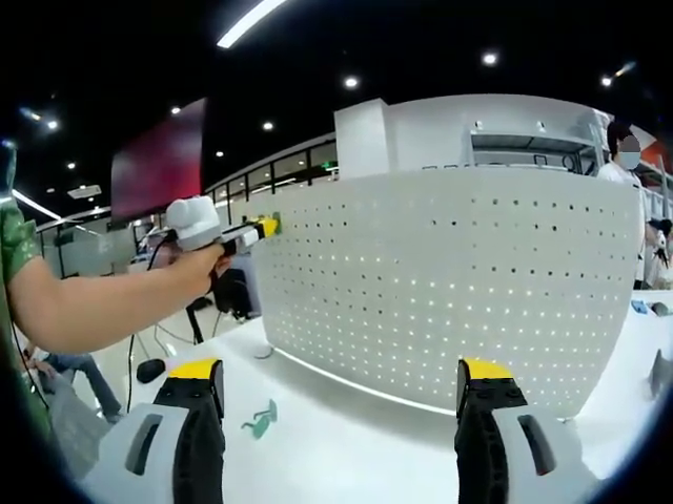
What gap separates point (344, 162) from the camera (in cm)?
267.9

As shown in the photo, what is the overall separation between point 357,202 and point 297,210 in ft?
0.394

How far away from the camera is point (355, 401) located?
34.3 cm

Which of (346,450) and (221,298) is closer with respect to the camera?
(346,450)

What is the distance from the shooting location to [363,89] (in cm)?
241.9

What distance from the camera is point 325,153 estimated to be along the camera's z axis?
11.964ft

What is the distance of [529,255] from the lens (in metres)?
0.183

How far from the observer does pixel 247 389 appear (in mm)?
374

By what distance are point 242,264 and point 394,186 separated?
2.507 metres

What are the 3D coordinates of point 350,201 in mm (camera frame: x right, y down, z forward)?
(15, -83, 307)

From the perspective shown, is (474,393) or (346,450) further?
(346,450)

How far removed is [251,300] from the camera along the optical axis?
2.505m

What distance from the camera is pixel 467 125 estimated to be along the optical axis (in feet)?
5.024

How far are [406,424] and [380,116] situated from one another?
2.862 metres

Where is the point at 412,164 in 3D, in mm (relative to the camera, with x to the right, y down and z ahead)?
(892, -1181, 2459)

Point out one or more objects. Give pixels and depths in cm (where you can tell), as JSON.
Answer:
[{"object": "white table", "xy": [347, 431], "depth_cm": 27.6}, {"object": "person", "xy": [620, 158]}, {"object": "white perforated mounting plate", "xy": [442, 284], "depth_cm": 25.5}]

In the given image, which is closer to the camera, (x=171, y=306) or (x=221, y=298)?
(x=171, y=306)

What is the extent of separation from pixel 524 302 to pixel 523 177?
0.145 m
